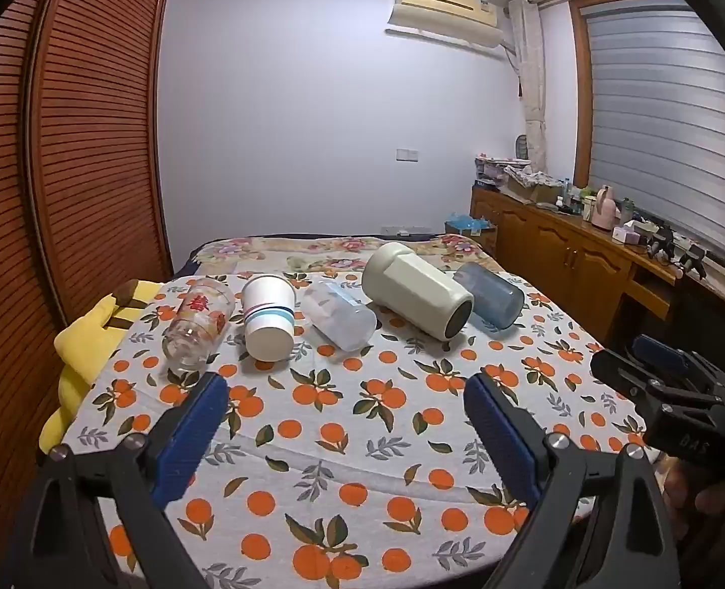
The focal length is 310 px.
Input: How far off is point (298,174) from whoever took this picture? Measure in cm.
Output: Approximately 204.3 cm.
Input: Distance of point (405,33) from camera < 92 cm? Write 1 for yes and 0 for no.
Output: 0
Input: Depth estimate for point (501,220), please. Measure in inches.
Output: Point (501,220) sits about 77.5 in away.
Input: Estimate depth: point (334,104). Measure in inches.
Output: 72.9 in from the camera.
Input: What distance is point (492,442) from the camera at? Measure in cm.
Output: It's roughly 8.9 cm from the lens.
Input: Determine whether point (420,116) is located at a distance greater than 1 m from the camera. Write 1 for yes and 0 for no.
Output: 1
